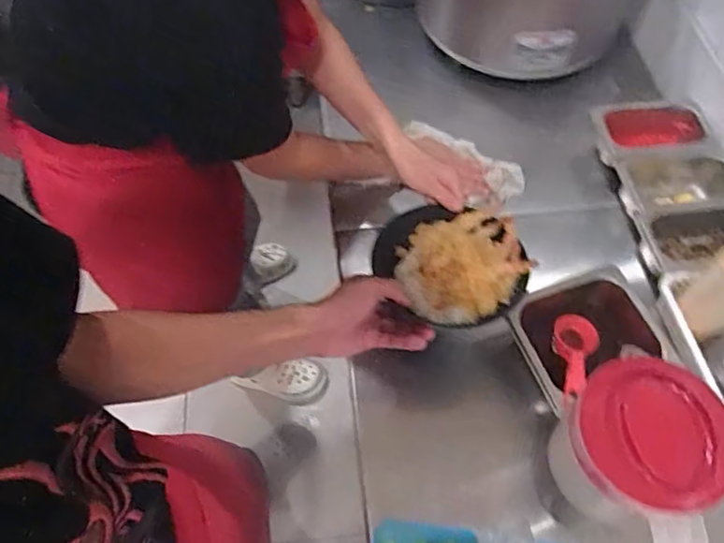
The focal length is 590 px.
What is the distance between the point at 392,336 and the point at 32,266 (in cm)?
37.4

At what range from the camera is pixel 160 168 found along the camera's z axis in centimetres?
79.3

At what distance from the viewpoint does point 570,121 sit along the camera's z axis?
103.7 centimetres

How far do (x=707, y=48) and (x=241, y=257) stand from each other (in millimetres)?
813

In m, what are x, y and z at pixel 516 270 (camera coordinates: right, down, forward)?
(0.182, -0.002, 0.690)

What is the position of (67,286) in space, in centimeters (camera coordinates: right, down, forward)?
(-23.9, 1.2, 47.7)

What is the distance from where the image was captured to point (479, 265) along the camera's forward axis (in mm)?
693

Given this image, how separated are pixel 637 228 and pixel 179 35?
1.96 metres

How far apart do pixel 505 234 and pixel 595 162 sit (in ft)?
1.28

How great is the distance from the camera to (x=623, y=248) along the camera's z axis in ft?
3.07

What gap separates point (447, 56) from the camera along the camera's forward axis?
114.3cm

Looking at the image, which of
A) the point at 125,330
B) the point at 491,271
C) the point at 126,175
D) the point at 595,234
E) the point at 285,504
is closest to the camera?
the point at 125,330

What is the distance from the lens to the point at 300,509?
59.34 inches

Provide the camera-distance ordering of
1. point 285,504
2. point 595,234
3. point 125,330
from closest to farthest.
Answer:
point 125,330
point 595,234
point 285,504

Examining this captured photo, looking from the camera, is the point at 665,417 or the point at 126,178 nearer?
the point at 665,417

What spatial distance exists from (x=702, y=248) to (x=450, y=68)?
565 millimetres

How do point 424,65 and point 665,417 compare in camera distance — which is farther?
point 424,65

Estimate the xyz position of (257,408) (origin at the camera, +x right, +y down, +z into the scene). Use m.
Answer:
(-0.289, 0.379, 1.625)

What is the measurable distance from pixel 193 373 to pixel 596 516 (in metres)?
0.43

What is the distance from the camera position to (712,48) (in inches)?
36.97

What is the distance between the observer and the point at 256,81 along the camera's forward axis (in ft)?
7.49

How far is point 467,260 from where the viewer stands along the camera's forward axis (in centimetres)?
69.5

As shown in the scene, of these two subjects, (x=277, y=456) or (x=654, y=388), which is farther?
(x=277, y=456)
